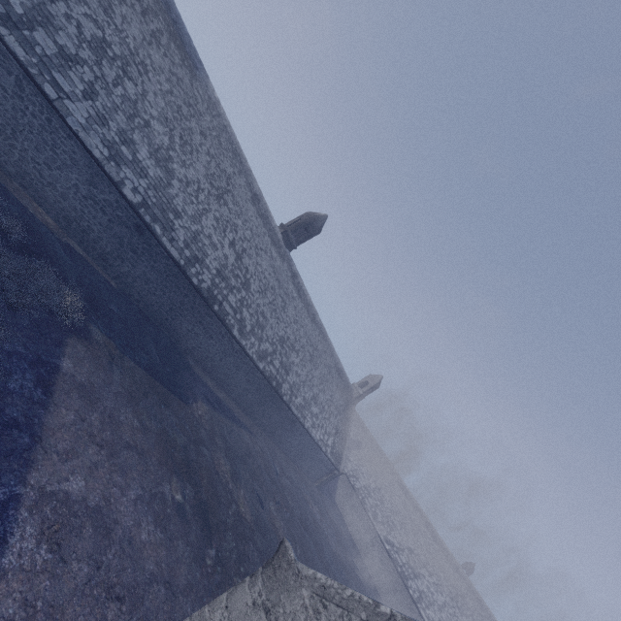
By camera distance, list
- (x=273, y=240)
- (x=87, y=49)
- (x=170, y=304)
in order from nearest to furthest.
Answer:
1. (x=87, y=49)
2. (x=170, y=304)
3. (x=273, y=240)

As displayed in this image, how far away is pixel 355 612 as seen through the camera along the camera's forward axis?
18.5ft

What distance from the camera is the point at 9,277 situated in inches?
314

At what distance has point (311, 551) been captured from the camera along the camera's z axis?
19.4m

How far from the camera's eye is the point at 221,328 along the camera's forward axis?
715 inches

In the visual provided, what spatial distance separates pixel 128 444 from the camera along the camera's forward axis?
908cm

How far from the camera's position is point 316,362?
95.4ft

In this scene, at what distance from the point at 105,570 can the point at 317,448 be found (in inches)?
991

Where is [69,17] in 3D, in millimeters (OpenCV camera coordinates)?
(-8512, -10327, 10961)

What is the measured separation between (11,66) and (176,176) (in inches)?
239

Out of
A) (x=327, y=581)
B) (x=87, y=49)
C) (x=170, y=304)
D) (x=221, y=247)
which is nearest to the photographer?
(x=327, y=581)

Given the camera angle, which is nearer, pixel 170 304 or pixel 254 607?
pixel 254 607

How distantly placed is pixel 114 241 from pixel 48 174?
10.2 feet

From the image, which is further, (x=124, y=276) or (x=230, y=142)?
(x=230, y=142)

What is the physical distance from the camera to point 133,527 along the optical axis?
7.58 meters

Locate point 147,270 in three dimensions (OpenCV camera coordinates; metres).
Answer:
(-7.77, -1.91, 14.76)

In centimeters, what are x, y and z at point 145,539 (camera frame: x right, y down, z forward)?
(-410, 569, 770)

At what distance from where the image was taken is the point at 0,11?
9.32m

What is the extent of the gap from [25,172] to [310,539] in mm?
24588

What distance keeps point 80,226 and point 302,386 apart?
18.9 meters

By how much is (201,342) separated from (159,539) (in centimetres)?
1103

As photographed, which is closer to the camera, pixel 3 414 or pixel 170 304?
pixel 3 414

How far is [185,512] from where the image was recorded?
9.80 meters
